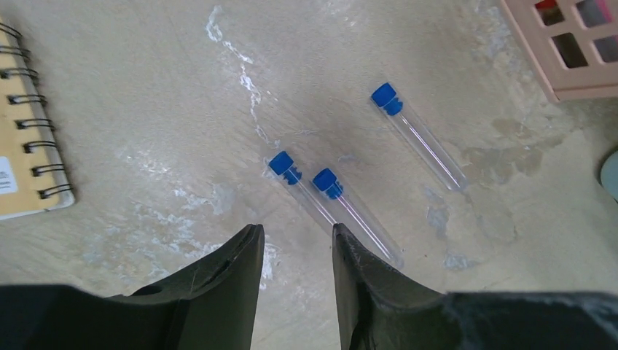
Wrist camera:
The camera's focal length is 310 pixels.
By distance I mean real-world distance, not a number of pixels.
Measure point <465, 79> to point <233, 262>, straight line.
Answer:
0.176 metres.
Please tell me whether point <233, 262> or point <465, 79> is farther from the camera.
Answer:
Point <465, 79>.
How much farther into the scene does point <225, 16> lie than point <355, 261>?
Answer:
0.078 metres.
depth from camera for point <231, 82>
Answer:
0.180 metres.
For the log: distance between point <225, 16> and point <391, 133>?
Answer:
0.118 metres.
